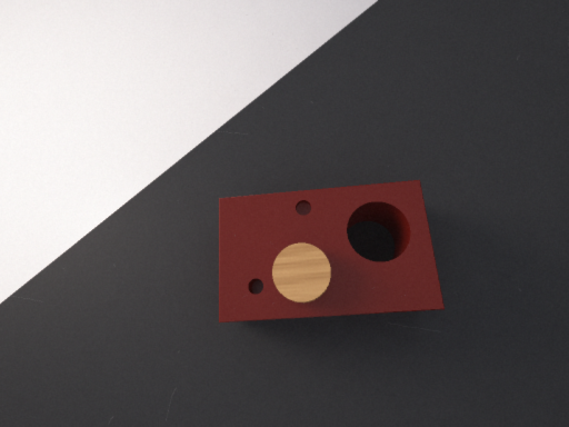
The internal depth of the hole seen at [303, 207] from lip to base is 0.5 cm.
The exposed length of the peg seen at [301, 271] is 1.3 cm.
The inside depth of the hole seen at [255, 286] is 1.3 cm.
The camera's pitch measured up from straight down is 18 deg.
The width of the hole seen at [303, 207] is 1.2 cm.
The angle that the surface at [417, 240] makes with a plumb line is 90 deg.
